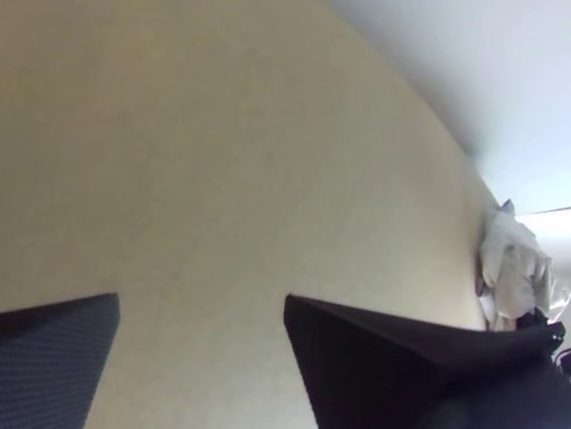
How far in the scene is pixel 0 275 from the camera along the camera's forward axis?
0.480ft

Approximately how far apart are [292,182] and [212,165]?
0.260 ft

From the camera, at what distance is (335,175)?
0.34 m

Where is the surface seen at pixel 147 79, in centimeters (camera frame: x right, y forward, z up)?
(-9.2, 22.0, 9.5)

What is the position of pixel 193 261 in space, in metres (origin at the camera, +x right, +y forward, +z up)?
(-0.061, 0.231, -0.031)

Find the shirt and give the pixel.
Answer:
(514,263)

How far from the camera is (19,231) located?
0.16 metres

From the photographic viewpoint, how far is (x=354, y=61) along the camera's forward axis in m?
0.40

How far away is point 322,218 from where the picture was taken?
1.058ft

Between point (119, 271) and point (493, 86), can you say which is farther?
point (493, 86)

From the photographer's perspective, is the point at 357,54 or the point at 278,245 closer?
the point at 278,245

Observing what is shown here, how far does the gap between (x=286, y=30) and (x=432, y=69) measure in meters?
0.41

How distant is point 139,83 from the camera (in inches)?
8.52

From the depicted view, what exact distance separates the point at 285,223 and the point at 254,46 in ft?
0.52

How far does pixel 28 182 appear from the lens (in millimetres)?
162

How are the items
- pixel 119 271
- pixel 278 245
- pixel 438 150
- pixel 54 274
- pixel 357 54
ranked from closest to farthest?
pixel 54 274, pixel 119 271, pixel 278 245, pixel 357 54, pixel 438 150

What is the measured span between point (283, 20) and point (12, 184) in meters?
0.29

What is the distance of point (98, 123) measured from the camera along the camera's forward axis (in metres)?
0.20
